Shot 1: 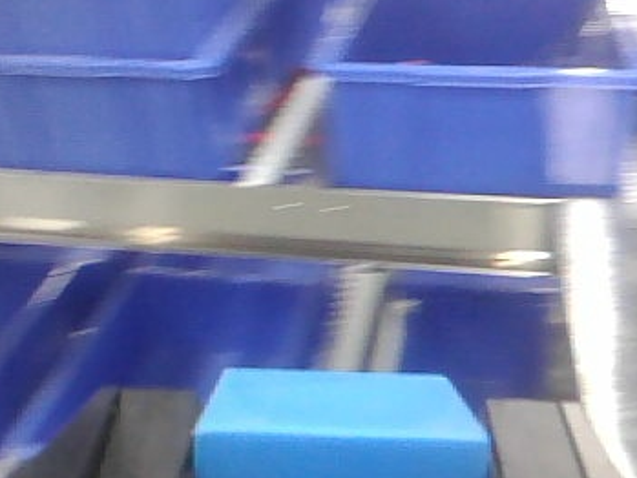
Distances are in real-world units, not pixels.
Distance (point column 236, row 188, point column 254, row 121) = 0.180 m
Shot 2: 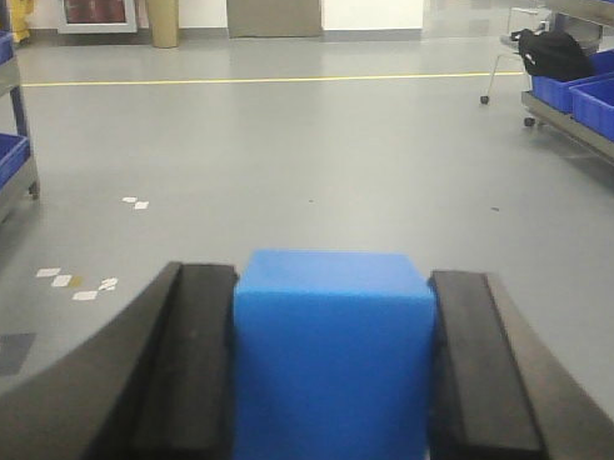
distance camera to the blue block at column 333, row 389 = 0.105 m
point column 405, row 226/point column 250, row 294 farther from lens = Point column 405, row 226
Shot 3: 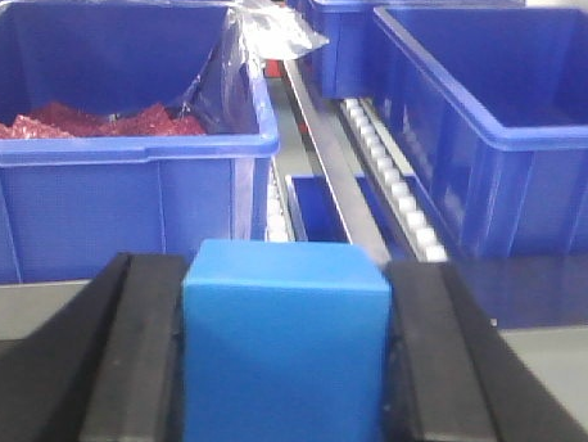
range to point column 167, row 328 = 0.095 m
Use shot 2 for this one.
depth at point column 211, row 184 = 2.616 m
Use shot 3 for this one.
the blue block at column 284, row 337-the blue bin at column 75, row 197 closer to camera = The blue block
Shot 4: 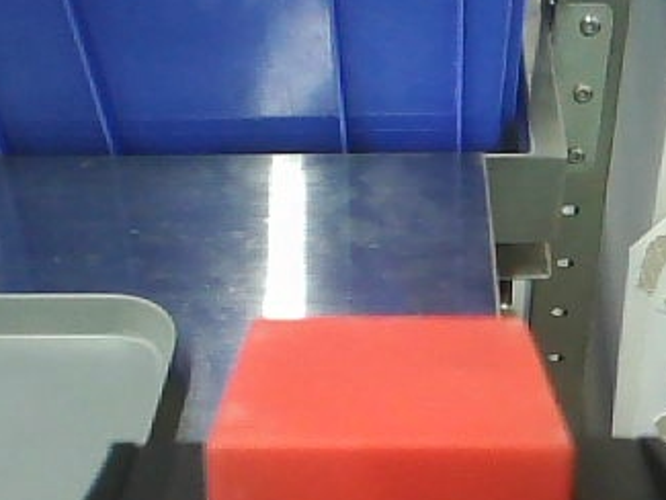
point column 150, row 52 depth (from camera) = 0.546 m
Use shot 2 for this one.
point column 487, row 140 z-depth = 3.063 m
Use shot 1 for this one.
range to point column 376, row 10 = 1.397 m
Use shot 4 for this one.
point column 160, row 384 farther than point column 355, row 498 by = 0.314 m
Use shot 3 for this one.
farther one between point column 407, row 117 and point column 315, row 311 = Point column 407, row 117
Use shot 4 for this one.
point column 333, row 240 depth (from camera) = 0.502 m
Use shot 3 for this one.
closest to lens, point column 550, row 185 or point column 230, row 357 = Point column 230, row 357
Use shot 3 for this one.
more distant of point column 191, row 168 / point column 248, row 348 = Point column 191, row 168
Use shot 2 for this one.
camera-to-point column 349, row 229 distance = 2.244 m
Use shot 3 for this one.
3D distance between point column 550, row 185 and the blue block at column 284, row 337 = 0.574 m
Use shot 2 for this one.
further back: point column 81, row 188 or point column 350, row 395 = Point column 81, row 188
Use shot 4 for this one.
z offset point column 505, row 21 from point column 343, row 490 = 0.442 m
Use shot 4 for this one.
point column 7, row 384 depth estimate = 0.423 m
